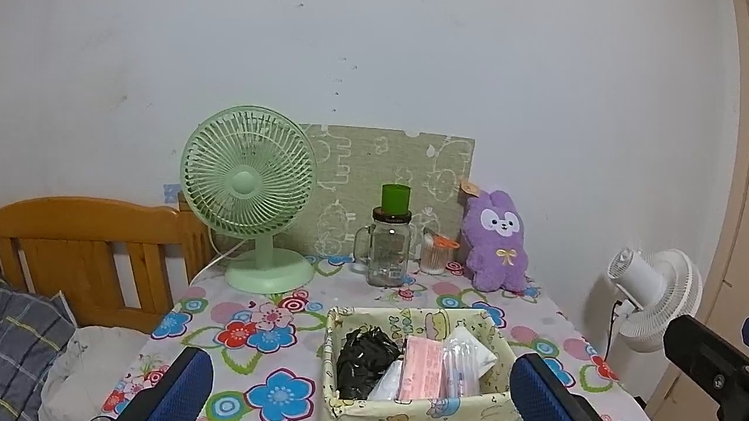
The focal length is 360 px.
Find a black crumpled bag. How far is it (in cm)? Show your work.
Pixel: (364, 360)
Opposite edges: (342, 347), (381, 379)
Apparent size = sqrt((381 - 342)^2 + (379 - 347)^2) = 50 px
Actual size: about 5.2 cm
Depth = focal length * actual size / apparent size = 360 * 5.2 / 50 = 37.4 cm
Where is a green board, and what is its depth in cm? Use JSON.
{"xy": [390, 173], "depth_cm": 74.5}
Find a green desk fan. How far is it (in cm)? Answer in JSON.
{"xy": [253, 202], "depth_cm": 52.2}
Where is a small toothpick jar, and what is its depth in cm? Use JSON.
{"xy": [434, 255], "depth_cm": 72.3}
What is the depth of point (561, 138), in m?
0.720
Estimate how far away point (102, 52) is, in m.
0.587
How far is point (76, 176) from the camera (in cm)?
68.8
